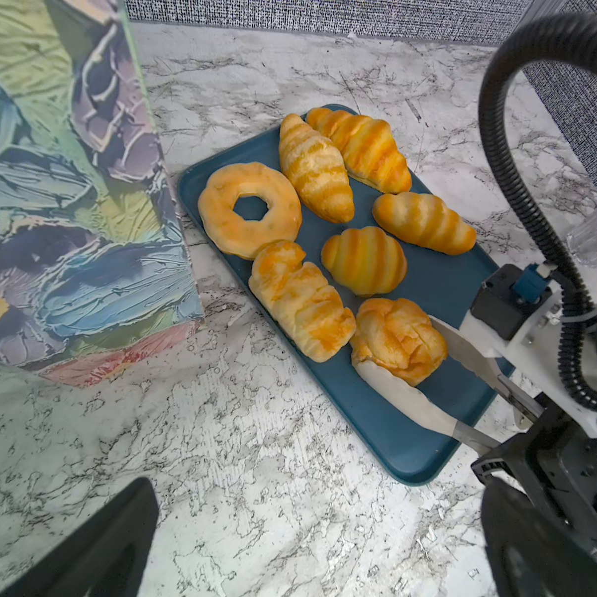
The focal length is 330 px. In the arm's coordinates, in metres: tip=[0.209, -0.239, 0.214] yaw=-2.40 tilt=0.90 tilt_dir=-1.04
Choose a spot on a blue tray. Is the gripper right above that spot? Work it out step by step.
Blue tray: at (402, 434)
Spot straight below the gripper: (249, 474)
Error right in the image ≈ 0.143 m
Error up in the image ≈ 0.030 m
Image right, in the arm's axes = (cos(yaw), sin(yaw)) = (cos(-2.40), sin(-2.40)) = (-0.737, -0.675)
Image up, in the arm's axes = (-sin(yaw), cos(yaw)) = (0.675, -0.737)
Move = error right * image right + error up * image up = 0.143 * (-0.737, -0.675) + 0.030 * (0.675, -0.737) = (-0.085, -0.119) m
Goal = tip + move = (0.209, -0.239) + (-0.085, -0.119) = (0.124, -0.358) m
Distance to move = sqrt((-0.085)^2 + (-0.119)^2) = 0.146 m
Lined up (within 0.02 m)? 0.146 >= 0.02, so no
